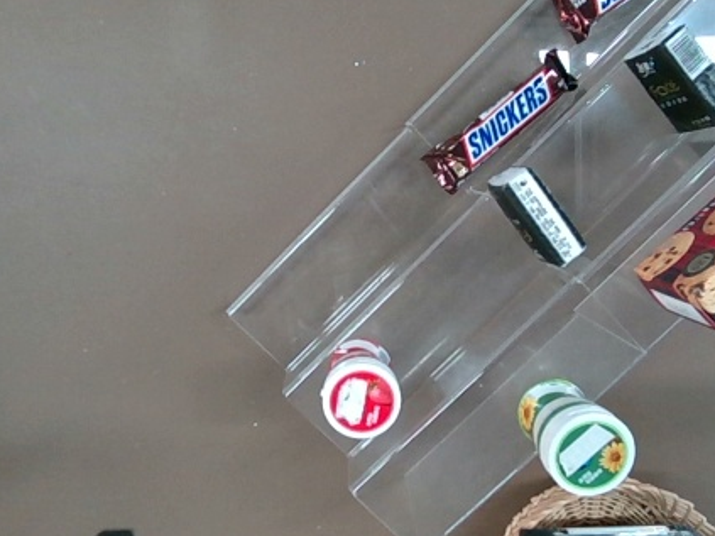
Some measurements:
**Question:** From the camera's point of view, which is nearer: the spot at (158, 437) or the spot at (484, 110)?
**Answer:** spot at (484, 110)

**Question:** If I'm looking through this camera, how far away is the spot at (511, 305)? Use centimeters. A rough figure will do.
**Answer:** 60

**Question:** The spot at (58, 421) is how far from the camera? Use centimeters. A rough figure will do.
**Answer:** 62

